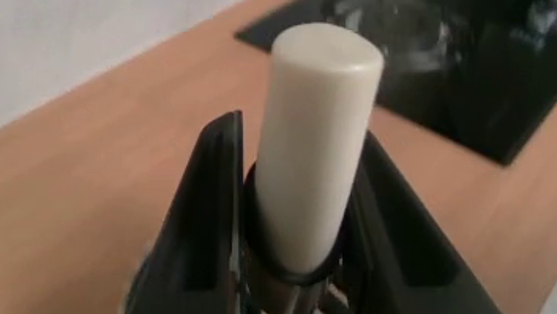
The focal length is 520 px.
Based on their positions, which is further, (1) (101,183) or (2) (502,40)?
(2) (502,40)

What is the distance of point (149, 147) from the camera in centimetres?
53.8

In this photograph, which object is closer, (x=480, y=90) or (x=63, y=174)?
(x=63, y=174)

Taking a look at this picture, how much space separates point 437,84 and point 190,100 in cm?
30.5

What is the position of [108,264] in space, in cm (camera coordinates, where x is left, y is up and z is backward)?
(14.5, -9.1, -42.7)

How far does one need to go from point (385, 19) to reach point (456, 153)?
0.27 m

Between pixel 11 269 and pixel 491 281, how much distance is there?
1.316 feet

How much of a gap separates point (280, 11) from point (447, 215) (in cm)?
41.4

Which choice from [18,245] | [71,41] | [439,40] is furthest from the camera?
[439,40]

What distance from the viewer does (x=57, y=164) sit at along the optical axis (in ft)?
1.68

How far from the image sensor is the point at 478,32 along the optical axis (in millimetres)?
742

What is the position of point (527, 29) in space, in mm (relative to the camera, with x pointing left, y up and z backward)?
(-353, 182, -752)

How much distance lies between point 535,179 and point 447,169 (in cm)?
8.9

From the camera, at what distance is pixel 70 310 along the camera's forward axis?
39.3 centimetres

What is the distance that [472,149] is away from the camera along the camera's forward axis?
0.56m

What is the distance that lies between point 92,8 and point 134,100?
0.12 meters

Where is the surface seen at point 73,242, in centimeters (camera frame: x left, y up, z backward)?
(18.1, -7.5, -44.2)

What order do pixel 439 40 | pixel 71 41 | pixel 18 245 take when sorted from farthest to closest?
pixel 439 40 > pixel 71 41 > pixel 18 245

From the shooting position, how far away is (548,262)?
0.46 meters

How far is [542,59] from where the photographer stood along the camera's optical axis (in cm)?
70.2

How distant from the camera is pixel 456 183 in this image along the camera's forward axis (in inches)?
20.68

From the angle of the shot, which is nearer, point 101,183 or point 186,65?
point 101,183

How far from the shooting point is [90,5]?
1.890ft
